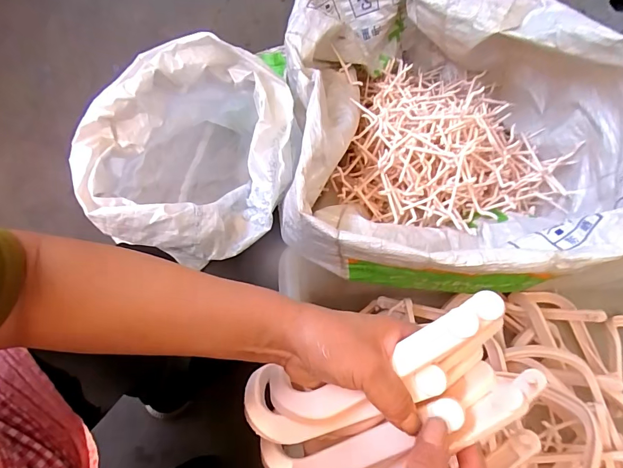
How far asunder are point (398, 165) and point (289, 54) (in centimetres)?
28.1

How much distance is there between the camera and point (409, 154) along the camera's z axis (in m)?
0.677

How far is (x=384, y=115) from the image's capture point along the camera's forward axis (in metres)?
0.704

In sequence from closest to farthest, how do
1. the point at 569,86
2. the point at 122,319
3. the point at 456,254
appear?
the point at 122,319 < the point at 456,254 < the point at 569,86

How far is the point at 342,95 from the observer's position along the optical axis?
0.759 m

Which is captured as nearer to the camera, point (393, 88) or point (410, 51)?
point (393, 88)

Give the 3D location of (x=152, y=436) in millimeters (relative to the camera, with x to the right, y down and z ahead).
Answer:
(-295, 373, 702)

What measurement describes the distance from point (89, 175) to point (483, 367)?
55.5cm

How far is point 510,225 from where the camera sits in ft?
2.139

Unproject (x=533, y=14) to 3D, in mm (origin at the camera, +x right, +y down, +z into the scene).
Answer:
(372, -370, 682)

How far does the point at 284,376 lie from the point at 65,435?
8.00 inches

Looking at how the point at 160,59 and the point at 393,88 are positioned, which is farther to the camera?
the point at 393,88

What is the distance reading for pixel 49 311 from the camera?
0.268 meters

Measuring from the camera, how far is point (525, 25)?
2.277 ft

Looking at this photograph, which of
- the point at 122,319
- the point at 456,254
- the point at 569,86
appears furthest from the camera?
the point at 569,86

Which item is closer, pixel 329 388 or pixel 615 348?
pixel 329 388

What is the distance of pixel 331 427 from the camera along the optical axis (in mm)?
298

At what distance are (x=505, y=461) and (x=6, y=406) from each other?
0.470m

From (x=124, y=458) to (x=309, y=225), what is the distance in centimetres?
56.1

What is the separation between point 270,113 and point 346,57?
288 millimetres

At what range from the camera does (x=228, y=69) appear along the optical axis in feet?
2.122

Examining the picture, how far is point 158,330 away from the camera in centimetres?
28.3

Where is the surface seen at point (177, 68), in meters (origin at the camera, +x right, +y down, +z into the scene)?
(-0.214, -0.263, 0.606)
